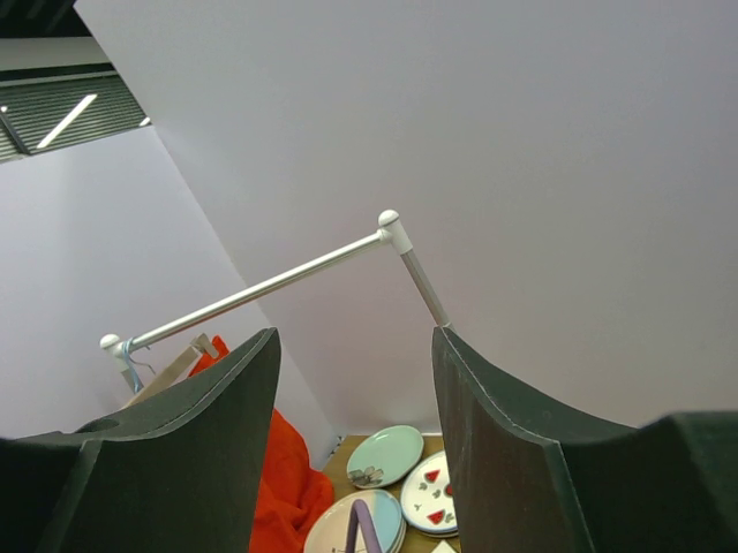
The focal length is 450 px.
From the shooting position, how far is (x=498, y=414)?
7.8 centimetres

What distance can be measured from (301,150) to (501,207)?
0.407 metres

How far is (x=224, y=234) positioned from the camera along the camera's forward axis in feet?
3.664

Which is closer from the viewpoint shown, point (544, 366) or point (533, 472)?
point (533, 472)

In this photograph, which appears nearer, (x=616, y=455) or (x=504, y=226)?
(x=616, y=455)

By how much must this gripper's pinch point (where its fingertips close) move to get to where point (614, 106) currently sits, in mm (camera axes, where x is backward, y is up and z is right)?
(-475, 260, 343)

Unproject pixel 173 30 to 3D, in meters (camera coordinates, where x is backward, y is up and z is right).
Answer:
(-0.914, 0.507, -0.405)

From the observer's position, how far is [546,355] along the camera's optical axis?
0.853 metres

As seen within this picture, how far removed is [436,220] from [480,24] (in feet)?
1.055

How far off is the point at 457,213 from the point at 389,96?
0.767ft

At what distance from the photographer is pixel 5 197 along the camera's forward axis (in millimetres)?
788

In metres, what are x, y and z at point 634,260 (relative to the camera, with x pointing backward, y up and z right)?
(-0.703, 0.028, 0.411)

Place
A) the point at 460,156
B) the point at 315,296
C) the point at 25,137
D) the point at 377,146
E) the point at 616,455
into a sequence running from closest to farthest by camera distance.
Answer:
the point at 616,455, the point at 460,156, the point at 377,146, the point at 315,296, the point at 25,137

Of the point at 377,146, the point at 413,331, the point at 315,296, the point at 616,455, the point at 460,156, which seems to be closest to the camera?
the point at 616,455

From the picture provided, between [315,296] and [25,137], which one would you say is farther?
[25,137]

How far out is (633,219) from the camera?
2.224ft

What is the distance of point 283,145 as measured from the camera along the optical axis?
0.917 metres

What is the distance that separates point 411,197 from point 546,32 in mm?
334

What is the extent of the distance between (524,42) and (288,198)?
21.35 inches

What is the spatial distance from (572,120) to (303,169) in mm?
505

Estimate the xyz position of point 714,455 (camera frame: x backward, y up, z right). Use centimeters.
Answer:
(-3.2, -1.3, 2.4)

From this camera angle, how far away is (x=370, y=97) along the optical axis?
78.5 cm

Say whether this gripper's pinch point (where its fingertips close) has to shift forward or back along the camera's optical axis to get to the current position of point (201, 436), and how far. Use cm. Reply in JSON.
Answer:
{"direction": "back", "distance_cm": 6.6}

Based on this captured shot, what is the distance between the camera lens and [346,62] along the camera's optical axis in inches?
30.57

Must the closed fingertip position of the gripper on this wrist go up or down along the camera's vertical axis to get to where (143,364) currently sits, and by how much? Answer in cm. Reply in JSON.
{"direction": "down", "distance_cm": 12.8}

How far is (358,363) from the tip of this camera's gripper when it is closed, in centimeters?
96.9

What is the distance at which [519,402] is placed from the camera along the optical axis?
84 millimetres
